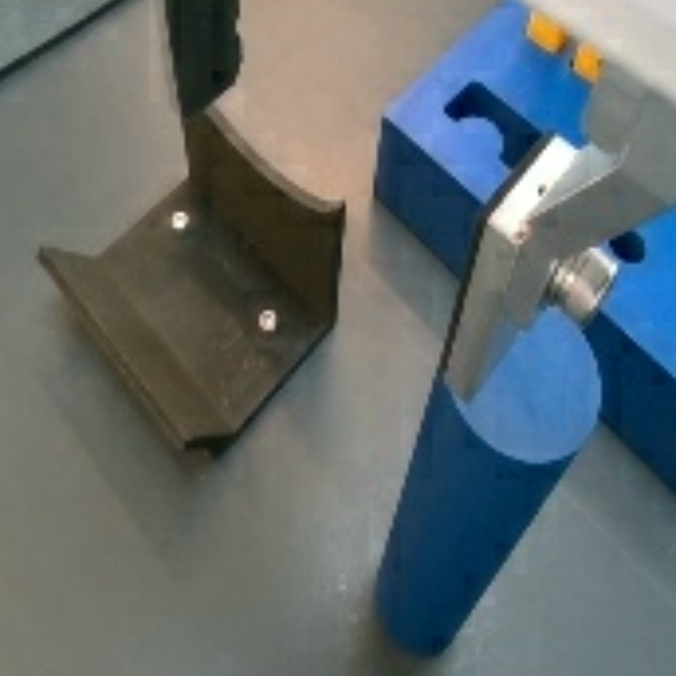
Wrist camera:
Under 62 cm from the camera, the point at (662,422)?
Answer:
yes
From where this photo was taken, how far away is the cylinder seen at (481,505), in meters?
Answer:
0.170 m, roughly.
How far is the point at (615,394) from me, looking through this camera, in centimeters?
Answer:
Approximately 31.5 cm.
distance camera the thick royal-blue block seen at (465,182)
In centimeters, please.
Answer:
The thick royal-blue block seen at (465,182) sits about 32.7 cm away.
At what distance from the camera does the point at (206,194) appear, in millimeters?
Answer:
Looks like 367 mm.
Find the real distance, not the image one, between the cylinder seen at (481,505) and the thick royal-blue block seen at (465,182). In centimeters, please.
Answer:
Roughly 18.6 cm in a straight line.
